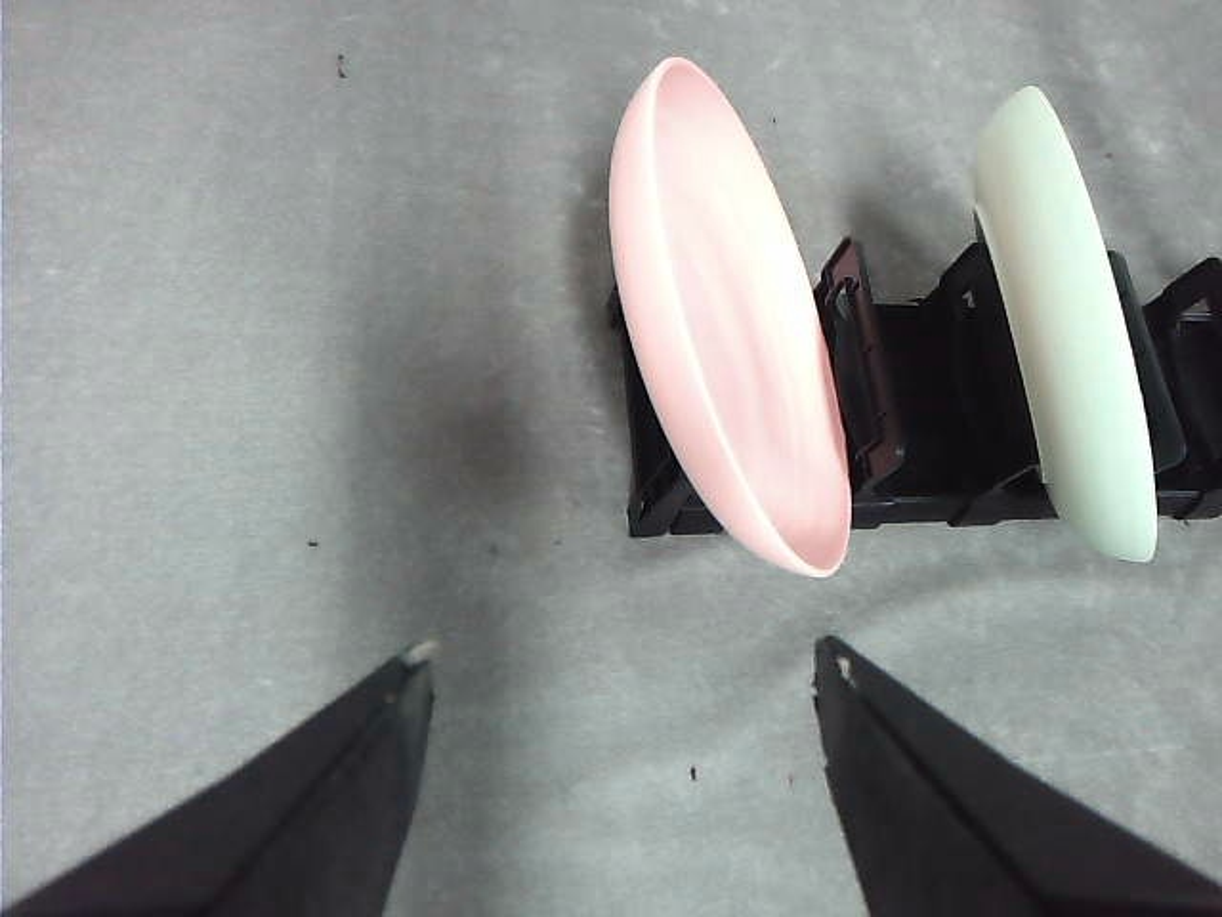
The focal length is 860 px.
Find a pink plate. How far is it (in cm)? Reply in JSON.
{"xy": [711, 276], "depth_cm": 35.3}
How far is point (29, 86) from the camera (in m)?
0.408
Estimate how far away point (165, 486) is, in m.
0.356
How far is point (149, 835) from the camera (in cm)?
7.7
